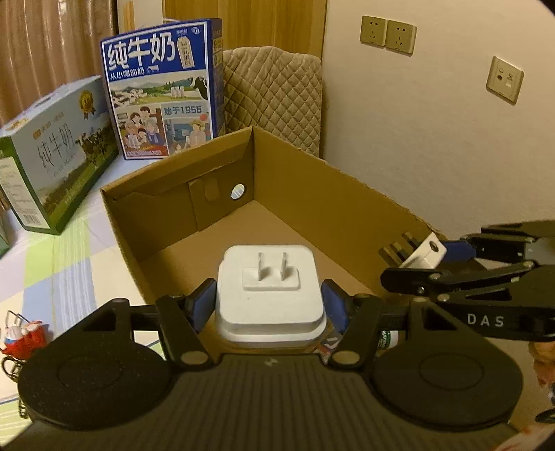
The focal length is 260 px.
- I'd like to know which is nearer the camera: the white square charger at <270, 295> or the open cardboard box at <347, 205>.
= white square charger
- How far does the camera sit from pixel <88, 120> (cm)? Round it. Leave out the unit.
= 39
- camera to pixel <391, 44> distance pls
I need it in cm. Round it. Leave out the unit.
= 52
